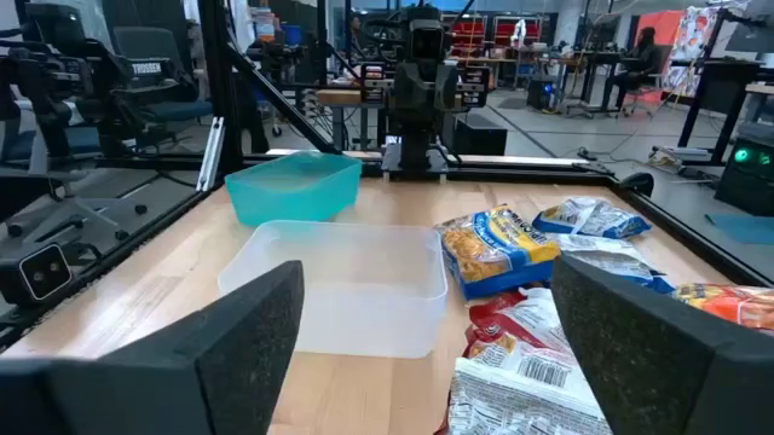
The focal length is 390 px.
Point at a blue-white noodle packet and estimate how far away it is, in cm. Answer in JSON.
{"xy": [584, 216], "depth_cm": 53.5}
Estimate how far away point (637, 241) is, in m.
0.56
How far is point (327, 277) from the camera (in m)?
0.46
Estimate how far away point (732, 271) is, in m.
0.46
